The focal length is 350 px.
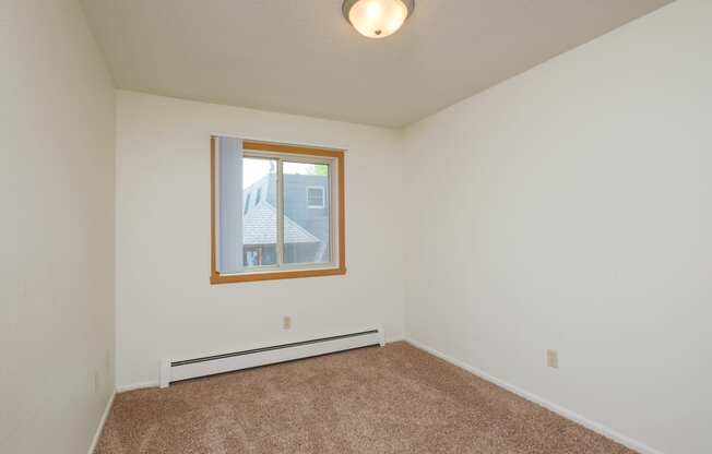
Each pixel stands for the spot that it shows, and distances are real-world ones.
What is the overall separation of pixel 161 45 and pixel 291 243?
198 centimetres

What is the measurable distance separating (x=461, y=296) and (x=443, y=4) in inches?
89.5

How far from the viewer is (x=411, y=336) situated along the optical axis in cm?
378

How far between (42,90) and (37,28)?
0.70 ft

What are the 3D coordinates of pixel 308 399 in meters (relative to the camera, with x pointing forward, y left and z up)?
(2.52, 0.34, -1.25)

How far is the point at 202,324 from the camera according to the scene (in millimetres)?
2967

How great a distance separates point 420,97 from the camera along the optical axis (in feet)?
9.80

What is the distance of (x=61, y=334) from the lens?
147 cm

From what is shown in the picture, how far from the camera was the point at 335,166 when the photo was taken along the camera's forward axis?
365cm

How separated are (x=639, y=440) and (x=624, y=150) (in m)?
1.63

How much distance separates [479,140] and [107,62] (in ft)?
9.15

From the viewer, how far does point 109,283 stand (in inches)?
97.3

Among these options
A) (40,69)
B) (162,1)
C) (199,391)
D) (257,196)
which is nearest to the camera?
(40,69)

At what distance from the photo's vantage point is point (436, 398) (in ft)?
8.23

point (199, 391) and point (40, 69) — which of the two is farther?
point (199, 391)

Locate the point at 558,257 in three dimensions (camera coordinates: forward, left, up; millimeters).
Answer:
(2332, -1361, -202)

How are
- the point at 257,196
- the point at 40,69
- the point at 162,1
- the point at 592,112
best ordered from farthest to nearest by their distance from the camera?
1. the point at 257,196
2. the point at 592,112
3. the point at 162,1
4. the point at 40,69

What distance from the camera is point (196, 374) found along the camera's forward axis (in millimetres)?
2857

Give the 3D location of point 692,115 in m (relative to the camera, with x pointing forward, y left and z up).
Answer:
(1.72, -1.67, 0.56)

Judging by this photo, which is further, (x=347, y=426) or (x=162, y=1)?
(x=347, y=426)

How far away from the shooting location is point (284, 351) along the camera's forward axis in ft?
10.5

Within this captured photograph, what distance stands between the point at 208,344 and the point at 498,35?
3149 millimetres

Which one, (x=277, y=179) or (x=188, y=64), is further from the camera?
(x=277, y=179)
